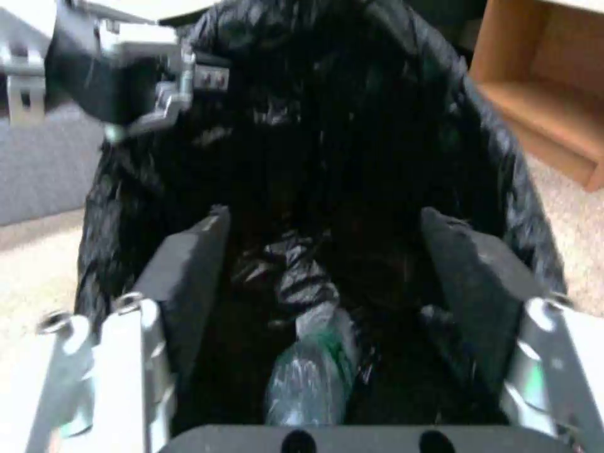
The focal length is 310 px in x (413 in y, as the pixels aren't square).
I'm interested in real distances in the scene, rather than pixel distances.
Query: distance from the point at (574, 43) to the point at (80, 144)?
Result: ~53.4 in
Query: What's the 3D distance the point at (475, 70) to the point at (550, 122)?
Result: The distance is about 8.9 in.
Query: Taking depth into account, what's the distance between the point at (543, 68) and the point at (516, 22)?
Result: About 8.4 in.
Query: What's the distance to the point at (82, 163) from the camera position?
Result: I'd estimate 24.8 in.
Query: Estimate the camera's range to the point at (574, 43).
Result: 37.0 in, roughly.
Query: What's the depth to the point at (543, 68)?
Result: 40.2 in.
